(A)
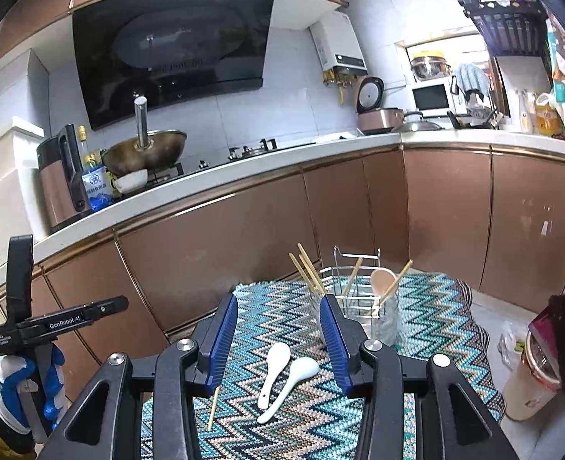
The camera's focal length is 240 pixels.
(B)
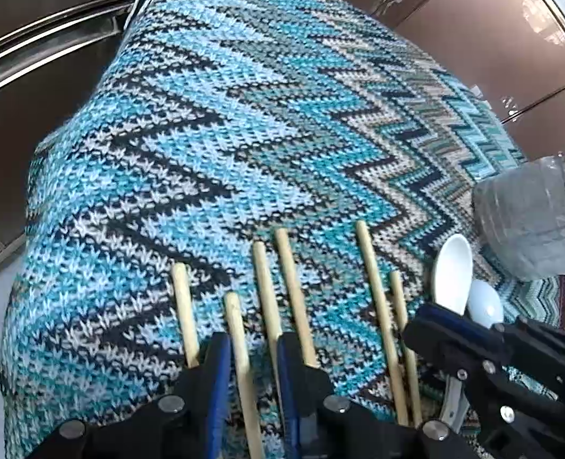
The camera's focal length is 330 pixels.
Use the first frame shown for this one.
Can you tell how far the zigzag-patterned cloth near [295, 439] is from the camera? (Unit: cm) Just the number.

23.3

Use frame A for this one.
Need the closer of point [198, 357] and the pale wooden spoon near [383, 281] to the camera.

point [198, 357]

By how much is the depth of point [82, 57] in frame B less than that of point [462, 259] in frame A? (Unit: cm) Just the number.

65.2

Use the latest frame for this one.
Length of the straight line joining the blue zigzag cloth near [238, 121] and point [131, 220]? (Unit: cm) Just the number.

7.4

